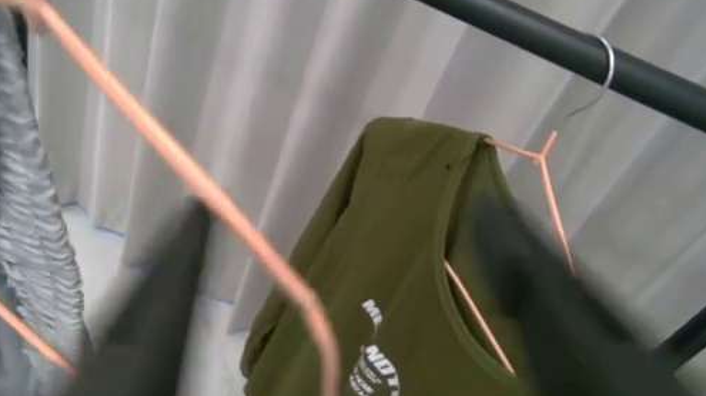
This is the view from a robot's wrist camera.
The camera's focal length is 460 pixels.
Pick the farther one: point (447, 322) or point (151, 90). The farther one is point (151, 90).
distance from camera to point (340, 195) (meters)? About 0.583 m from the camera.
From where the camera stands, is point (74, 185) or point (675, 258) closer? Point (675, 258) is nearer the lens.
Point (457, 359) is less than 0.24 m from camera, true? no
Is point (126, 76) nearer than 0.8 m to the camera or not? no
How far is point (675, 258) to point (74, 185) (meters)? 1.686 m
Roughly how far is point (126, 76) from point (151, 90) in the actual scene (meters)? Somewhere around 0.083 m.
